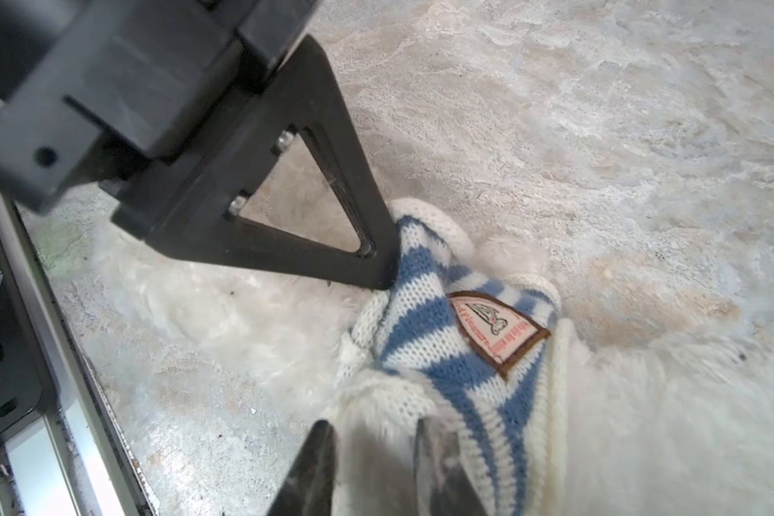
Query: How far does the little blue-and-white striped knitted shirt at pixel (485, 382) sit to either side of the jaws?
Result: 4 cm to the right
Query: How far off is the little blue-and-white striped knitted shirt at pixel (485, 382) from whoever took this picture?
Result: 13 cm
